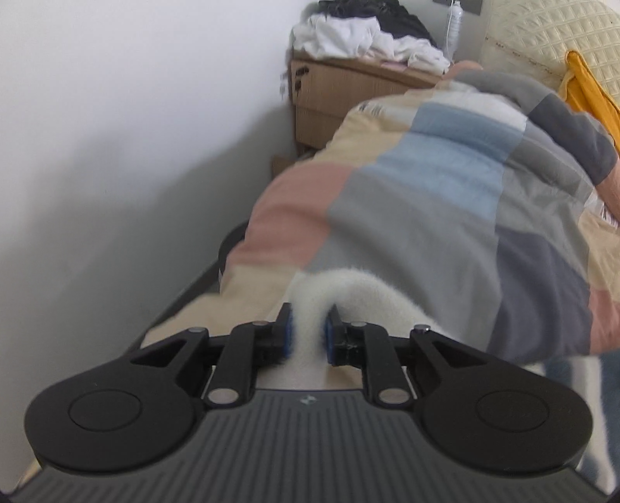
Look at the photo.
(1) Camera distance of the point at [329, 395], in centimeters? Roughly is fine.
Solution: ~6 cm
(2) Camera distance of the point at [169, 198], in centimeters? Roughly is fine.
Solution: ~66 cm
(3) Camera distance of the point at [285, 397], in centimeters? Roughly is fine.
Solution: ~6 cm
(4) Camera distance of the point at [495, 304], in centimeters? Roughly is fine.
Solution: ~22 cm
